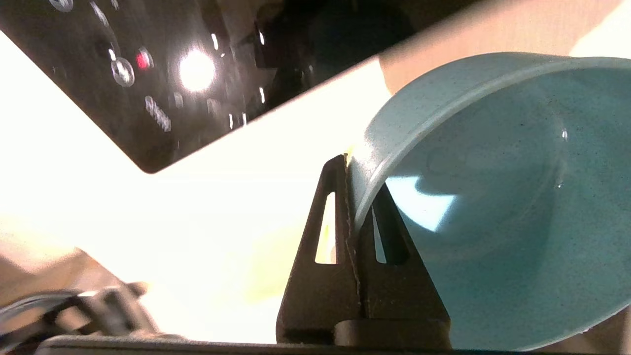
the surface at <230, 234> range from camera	11 inches
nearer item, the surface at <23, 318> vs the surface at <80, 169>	the surface at <80, 169>
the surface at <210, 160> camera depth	10 inches
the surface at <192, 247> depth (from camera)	12 inches
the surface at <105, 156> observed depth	9 inches
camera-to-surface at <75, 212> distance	10 inches
